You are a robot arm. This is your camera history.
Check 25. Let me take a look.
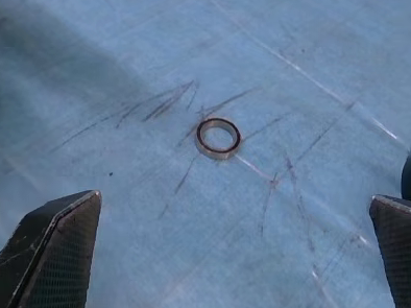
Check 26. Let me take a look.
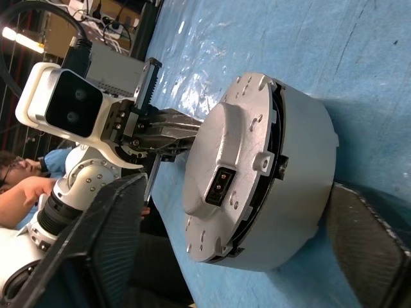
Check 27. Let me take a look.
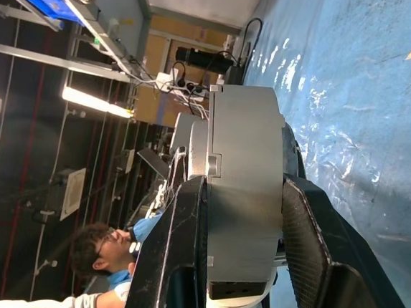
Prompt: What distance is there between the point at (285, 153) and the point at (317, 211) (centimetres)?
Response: 3.0 centimetres

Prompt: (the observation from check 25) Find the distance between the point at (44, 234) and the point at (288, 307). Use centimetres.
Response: 10.0 centimetres

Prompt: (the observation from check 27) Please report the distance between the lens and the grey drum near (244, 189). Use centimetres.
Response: 9.0 centimetres

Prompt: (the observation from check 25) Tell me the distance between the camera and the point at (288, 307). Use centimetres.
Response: 14.4 centimetres

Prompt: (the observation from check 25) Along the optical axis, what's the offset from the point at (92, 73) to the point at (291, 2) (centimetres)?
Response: 7.5 centimetres

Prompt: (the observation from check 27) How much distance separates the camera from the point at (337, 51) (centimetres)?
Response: 30.3 centimetres

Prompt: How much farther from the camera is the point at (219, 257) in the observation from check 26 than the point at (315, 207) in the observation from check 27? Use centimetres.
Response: 2.5 centimetres

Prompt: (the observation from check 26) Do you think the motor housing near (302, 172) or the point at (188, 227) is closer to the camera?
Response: the motor housing near (302, 172)

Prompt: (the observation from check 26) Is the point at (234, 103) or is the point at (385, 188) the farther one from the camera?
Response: the point at (234, 103)

